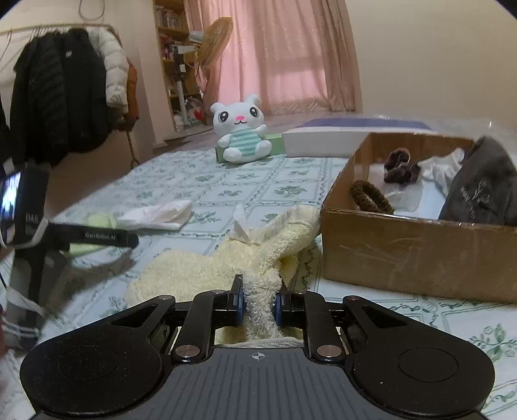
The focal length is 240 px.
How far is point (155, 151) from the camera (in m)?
1.689
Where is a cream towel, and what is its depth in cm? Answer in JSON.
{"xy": [182, 274], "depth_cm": 17.7}
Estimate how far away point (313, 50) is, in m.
1.628
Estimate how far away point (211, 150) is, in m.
0.763
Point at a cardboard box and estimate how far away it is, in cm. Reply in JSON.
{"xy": [442, 258], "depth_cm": 12.8}
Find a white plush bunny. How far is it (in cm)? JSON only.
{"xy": [237, 123], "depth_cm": 52.8}
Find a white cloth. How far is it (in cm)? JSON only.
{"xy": [169, 216], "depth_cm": 30.4}
